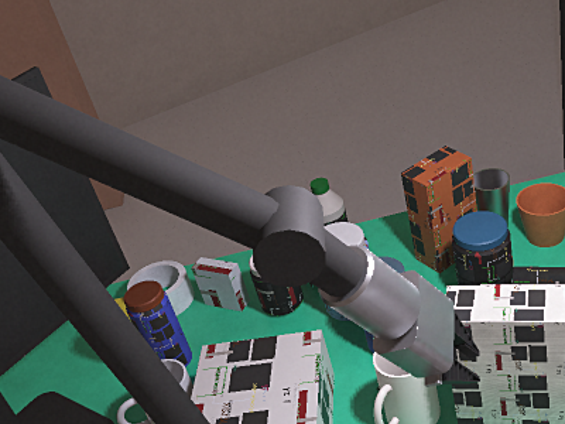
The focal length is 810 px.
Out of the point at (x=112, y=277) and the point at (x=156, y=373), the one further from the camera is the point at (x=112, y=277).
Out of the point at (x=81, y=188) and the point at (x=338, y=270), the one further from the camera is the point at (x=81, y=188).
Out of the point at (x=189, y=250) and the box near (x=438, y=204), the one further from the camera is the point at (x=189, y=250).
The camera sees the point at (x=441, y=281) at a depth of 129.0 centimeters.
